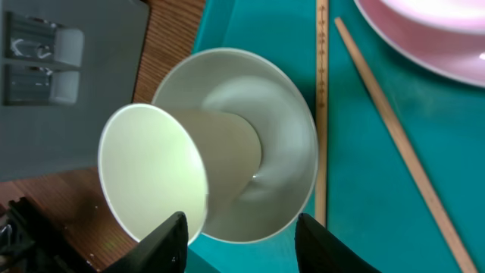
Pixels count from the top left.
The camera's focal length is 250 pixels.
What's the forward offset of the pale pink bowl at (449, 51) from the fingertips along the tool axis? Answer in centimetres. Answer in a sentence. Counting only the direction the gripper points, the pale pink bowl at (449, 51) is ahead of the jaw tips by 6.3 centimetres.
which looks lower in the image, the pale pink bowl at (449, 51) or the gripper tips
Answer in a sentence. The gripper tips are lower in the image.
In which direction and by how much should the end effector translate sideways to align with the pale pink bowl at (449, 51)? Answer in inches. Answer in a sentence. For the fingers to line up with the pale pink bowl at (449, 51), the hand should shift 4.3 inches right.
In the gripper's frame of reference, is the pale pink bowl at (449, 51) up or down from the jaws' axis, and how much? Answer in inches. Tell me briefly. You'd move 2.3 inches up.
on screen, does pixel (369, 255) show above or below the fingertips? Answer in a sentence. Pixel (369, 255) appears below the fingertips in the image.
